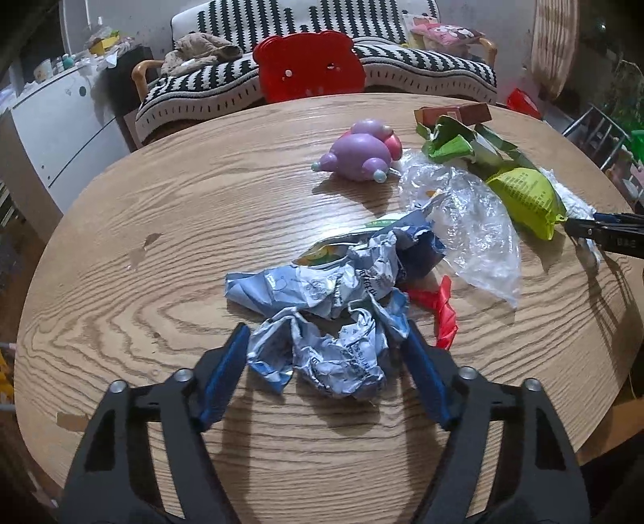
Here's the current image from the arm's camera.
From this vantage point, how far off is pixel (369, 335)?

Estimated at 9.8 cm.

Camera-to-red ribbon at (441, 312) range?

Its depth is about 11.9 cm.

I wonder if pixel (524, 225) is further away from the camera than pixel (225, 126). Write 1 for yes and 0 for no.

0

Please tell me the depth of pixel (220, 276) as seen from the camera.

Pixel (220, 276) sits about 15.5 cm away.

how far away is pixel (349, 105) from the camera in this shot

Depth: 32.4 cm.

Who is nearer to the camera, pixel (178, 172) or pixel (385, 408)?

Pixel (385, 408) is the nearer one.

